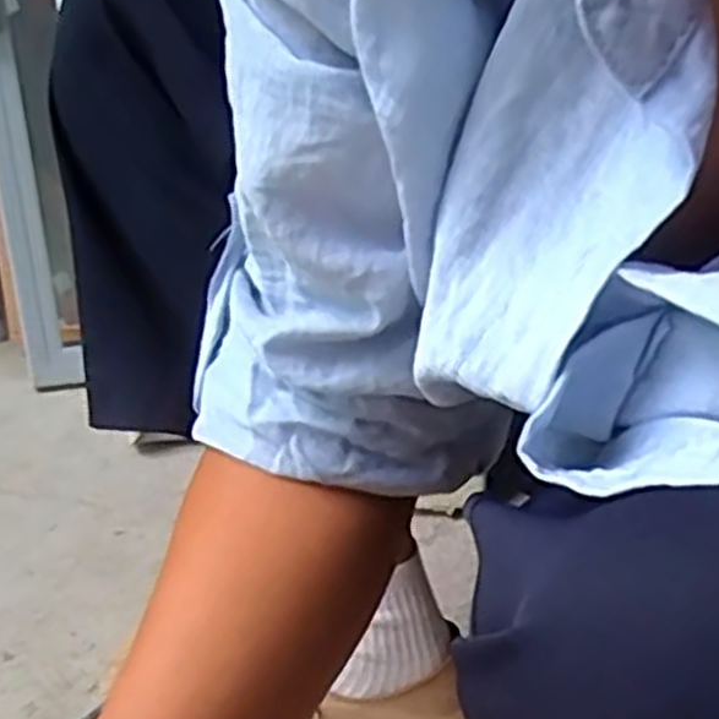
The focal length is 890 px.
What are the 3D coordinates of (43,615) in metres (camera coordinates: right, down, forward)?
(-0.247, 0.199, 0.649)

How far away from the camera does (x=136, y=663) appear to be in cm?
28.3

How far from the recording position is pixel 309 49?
9.58 inches

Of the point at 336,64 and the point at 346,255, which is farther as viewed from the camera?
the point at 346,255

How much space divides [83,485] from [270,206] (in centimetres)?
61.7

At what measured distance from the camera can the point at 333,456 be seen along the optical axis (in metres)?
0.320

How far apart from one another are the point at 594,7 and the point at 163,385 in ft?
1.050

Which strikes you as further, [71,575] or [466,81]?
[71,575]

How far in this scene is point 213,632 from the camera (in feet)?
0.943

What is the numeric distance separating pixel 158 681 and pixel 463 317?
0.154 meters

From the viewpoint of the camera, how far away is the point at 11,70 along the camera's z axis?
911 mm

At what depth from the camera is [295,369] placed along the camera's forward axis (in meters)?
0.298

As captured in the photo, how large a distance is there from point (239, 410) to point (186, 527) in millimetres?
48

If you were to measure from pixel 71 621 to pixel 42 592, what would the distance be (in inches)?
1.78

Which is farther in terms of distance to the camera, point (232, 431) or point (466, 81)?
point (232, 431)

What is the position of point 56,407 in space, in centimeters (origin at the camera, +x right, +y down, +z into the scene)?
(-33.0, 5.3, 93.5)

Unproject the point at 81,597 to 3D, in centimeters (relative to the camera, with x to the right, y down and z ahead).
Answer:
(-22.4, 19.0, 67.3)

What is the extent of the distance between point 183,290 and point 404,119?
24.3cm

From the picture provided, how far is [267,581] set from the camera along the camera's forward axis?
30.1 centimetres

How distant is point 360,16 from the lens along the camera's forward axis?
20.1cm

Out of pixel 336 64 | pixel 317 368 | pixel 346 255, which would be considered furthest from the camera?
pixel 317 368

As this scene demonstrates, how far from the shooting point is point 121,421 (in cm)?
43.8

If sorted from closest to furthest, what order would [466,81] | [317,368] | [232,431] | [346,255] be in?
1. [466,81]
2. [346,255]
3. [317,368]
4. [232,431]
